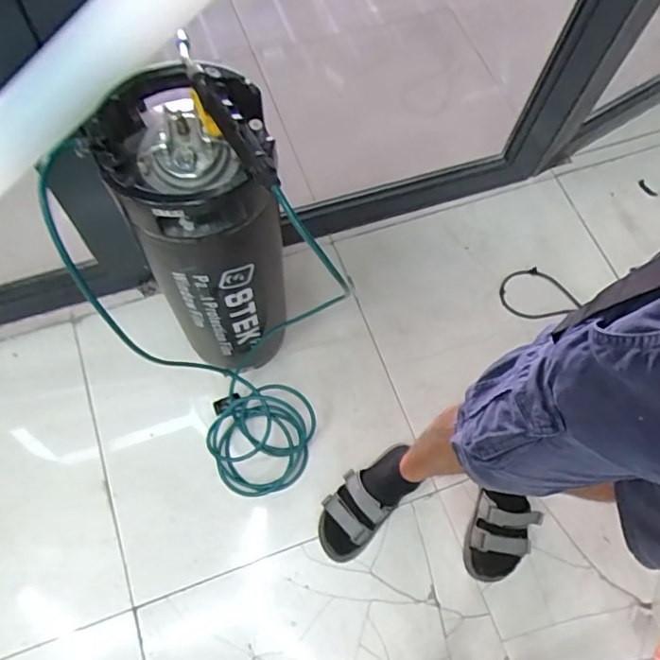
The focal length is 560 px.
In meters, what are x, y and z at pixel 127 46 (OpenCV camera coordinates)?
(-0.281, -0.393, 0.778)

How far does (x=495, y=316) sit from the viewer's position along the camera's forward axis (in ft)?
4.183

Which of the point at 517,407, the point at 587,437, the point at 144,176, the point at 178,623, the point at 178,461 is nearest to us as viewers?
the point at 587,437

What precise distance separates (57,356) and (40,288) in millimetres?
147

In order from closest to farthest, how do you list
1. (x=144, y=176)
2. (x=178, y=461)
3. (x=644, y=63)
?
(x=144, y=176) < (x=178, y=461) < (x=644, y=63)

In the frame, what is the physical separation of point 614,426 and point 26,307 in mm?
1138

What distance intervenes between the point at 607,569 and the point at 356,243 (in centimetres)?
84.9

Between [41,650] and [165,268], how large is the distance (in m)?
0.746

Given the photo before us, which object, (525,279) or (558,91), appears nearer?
(558,91)

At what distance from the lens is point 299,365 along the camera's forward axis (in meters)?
1.185

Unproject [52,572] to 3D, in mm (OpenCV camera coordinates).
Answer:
(-506, 442, 1023)

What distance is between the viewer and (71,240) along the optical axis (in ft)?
3.455

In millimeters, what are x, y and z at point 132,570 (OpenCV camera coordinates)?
(-360, 440, 1025)

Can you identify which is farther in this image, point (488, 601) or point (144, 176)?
point (488, 601)

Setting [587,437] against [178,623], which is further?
[178,623]

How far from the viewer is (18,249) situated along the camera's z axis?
1051 mm

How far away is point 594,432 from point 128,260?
98.3 cm

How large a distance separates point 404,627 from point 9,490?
2.601 feet

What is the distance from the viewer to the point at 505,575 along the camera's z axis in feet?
3.389

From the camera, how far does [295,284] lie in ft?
4.452

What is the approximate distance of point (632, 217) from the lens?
1373mm

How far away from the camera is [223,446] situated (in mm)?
1070

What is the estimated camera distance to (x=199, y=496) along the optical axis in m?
1.103
